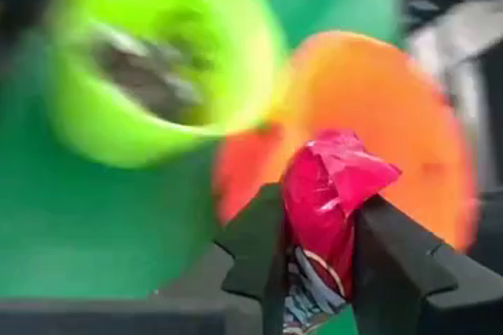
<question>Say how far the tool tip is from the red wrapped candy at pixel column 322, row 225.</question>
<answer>0.9 in</answer>
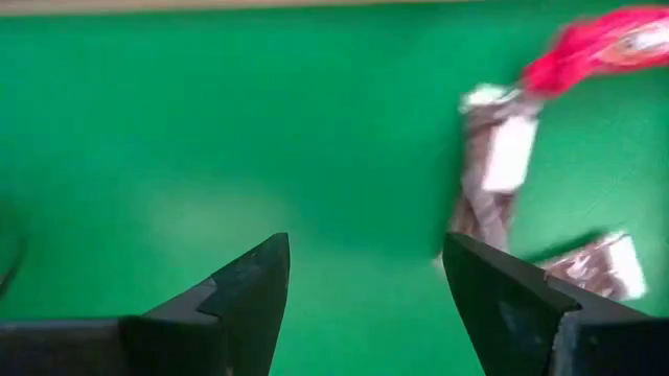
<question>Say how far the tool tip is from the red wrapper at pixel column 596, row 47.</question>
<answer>5.2 in</answer>
